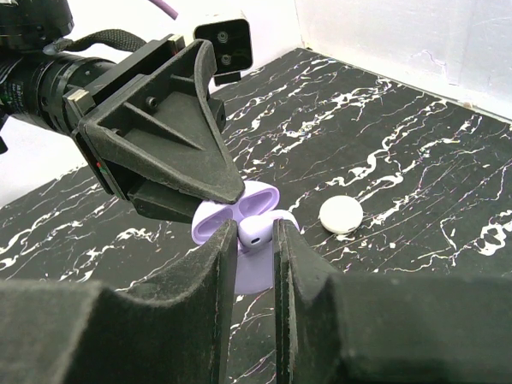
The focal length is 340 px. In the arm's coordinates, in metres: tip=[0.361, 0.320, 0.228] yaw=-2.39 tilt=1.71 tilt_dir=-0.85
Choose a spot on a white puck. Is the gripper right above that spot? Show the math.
White puck: at (341, 213)
Where the gripper would land: (317, 382)
Offset right in the picture ≈ 0.048 m
Offset up in the picture ≈ 0.169 m
Picture right, in the arm's axes = (cos(yaw), sin(yaw)) = (cos(-2.39), sin(-2.39)) = (-0.731, -0.683)
Picture up, in the arm's axes = (-sin(yaw), cos(yaw)) = (0.683, -0.731)
Move = offset right × picture right + offset up × picture up = 0.048 × (-0.731, -0.683) + 0.169 × (0.683, -0.731) = (0.080, -0.156) m
Goal = tip + move = (0.361, 0.320) + (0.080, -0.156) = (0.441, 0.164) m
Distance to move = √(0.080² + (-0.156)²) = 0.175 m
Lined up (within 0.02 m)? 0.175 ≥ 0.02, so no
